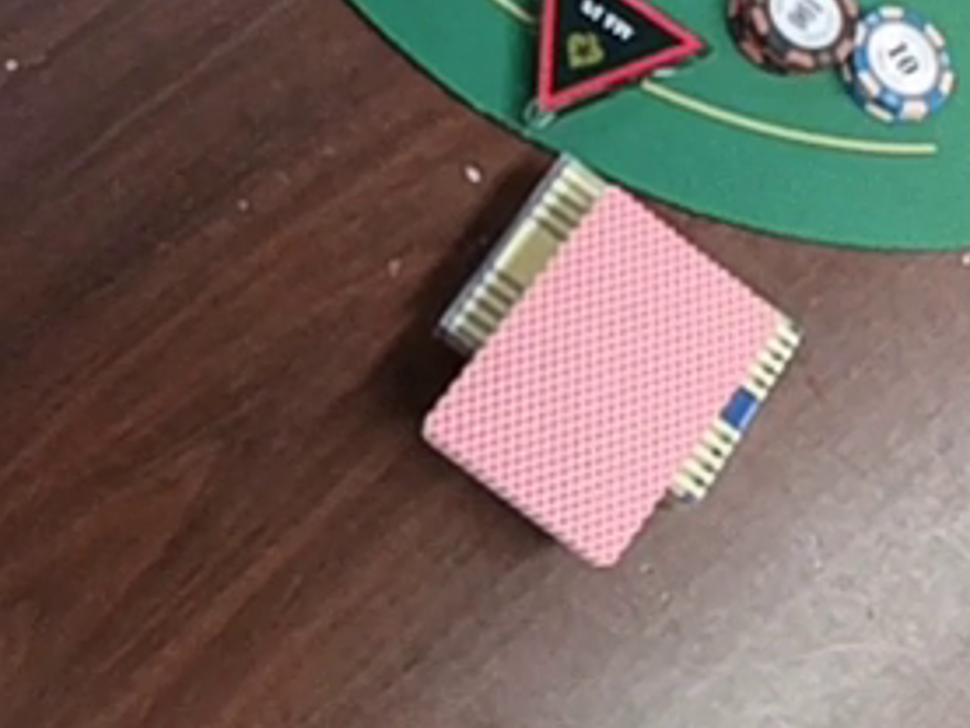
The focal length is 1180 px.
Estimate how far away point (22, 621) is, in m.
0.315
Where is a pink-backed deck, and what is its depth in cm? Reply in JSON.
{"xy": [614, 372], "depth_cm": 32.2}
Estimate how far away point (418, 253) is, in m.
0.356
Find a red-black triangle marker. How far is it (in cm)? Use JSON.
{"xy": [614, 33], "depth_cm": 36.8}
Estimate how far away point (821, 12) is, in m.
0.381
